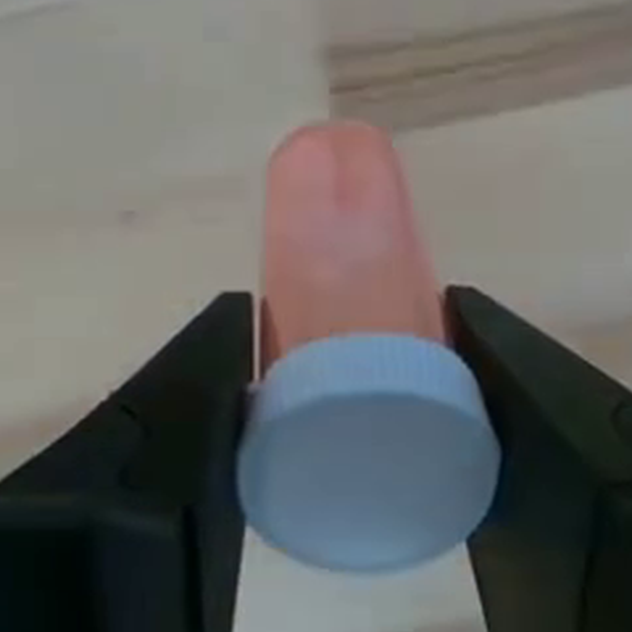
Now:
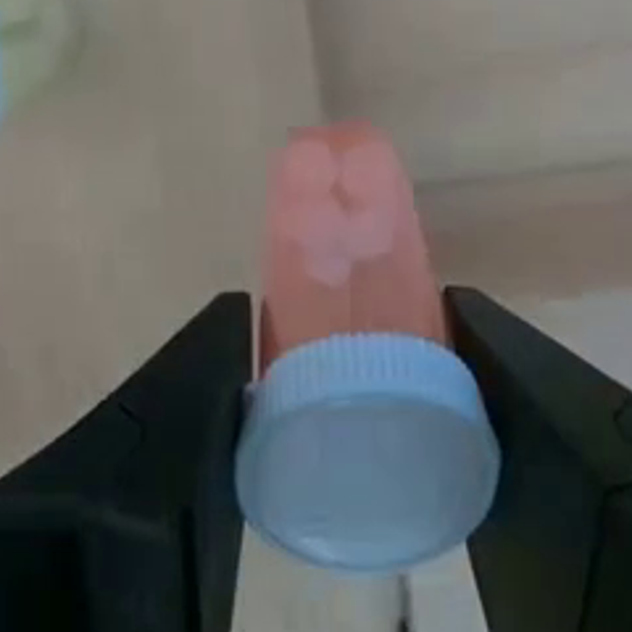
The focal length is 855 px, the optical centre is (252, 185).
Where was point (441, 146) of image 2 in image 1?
out of view
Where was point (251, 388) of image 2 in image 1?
on the gripper
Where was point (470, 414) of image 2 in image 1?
on the gripper
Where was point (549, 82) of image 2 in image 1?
out of view
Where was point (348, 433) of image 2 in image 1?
moved
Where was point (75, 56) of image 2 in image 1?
out of view
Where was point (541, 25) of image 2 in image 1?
out of view
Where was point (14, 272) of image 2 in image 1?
out of view
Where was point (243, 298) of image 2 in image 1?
on the gripper
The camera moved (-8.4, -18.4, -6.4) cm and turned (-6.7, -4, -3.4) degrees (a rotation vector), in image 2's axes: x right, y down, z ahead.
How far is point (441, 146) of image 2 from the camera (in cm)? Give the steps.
Same point in image 1: out of view, so can't triangulate
Estimated depth ≈ 21.6 cm
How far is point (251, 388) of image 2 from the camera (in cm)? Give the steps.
Same point in image 1: it moves with the camera, so can't triangulate
Estimated depth ≈ 8.8 cm
